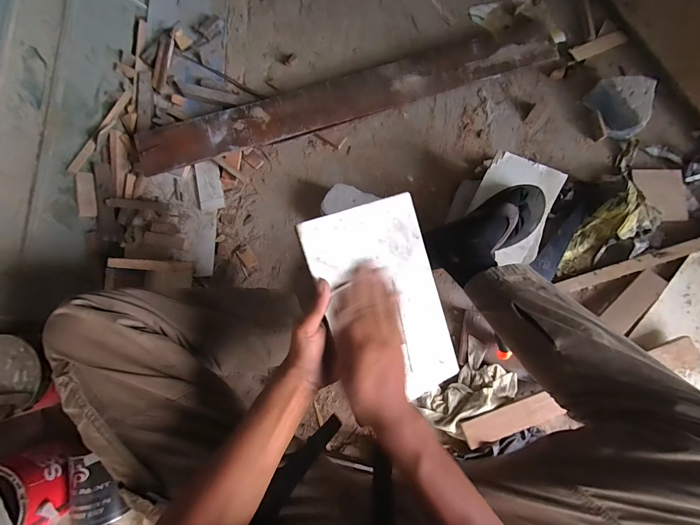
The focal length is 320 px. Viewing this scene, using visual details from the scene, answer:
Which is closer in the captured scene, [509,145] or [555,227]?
[555,227]

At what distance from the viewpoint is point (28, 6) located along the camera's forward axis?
2.402 ft

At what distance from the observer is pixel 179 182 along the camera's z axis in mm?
814

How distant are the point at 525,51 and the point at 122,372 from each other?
1.076 metres

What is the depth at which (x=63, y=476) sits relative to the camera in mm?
609

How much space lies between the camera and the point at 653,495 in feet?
1.085

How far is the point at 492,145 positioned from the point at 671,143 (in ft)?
1.392

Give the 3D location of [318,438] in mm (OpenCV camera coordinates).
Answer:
(-44, 247, 455)

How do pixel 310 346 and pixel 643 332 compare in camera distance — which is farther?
pixel 643 332

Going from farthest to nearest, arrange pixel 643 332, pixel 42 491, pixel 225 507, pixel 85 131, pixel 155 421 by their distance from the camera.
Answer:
1. pixel 85 131
2. pixel 643 332
3. pixel 42 491
4. pixel 155 421
5. pixel 225 507

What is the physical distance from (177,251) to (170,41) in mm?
568

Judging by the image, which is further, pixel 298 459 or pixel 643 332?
pixel 643 332

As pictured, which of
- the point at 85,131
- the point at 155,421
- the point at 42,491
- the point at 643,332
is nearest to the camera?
the point at 155,421

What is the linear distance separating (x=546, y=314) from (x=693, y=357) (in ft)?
1.607

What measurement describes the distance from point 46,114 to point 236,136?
414 millimetres

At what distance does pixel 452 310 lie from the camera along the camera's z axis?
0.742 m

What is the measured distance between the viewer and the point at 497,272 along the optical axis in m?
0.547

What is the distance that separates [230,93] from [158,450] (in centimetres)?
82.7

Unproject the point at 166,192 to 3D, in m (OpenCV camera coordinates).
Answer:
(-0.458, -0.175, 0.812)

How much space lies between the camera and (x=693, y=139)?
798 mm

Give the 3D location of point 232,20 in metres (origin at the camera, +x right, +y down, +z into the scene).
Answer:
(-0.330, -0.679, 0.909)

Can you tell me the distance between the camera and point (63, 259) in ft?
2.299

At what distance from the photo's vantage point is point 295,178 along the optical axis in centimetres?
82.2
